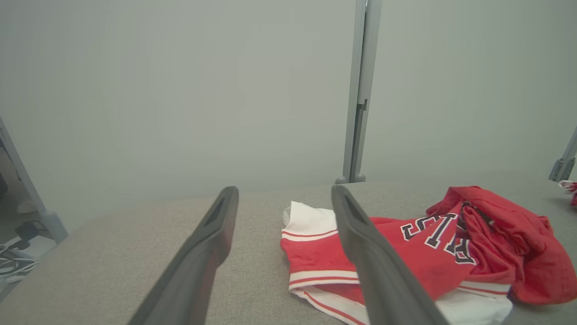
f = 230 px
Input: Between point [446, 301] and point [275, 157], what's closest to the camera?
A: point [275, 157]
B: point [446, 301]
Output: B: point [446, 301]
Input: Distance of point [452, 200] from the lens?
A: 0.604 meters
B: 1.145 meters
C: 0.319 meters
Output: C: 0.319 meters
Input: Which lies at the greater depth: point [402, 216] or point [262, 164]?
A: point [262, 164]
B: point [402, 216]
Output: A: point [262, 164]
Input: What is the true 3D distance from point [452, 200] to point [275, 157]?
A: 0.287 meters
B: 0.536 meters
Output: B: 0.536 meters
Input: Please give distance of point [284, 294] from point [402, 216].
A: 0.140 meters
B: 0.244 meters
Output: B: 0.244 meters
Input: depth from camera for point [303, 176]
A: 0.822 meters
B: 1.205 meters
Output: A: 0.822 meters
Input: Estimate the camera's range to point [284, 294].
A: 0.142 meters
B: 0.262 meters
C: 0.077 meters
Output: B: 0.262 meters
